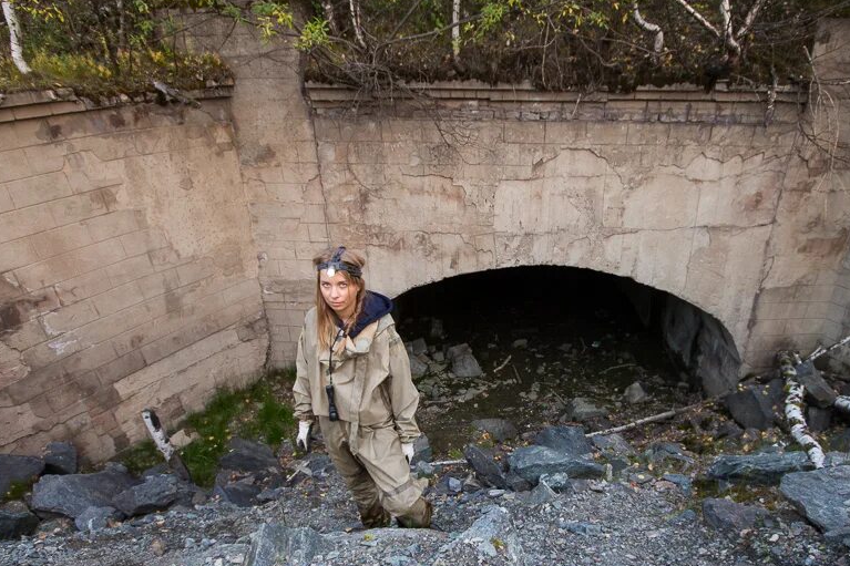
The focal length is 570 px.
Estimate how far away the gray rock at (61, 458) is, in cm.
460.9
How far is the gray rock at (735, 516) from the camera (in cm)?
346.9
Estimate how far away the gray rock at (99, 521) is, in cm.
400.0
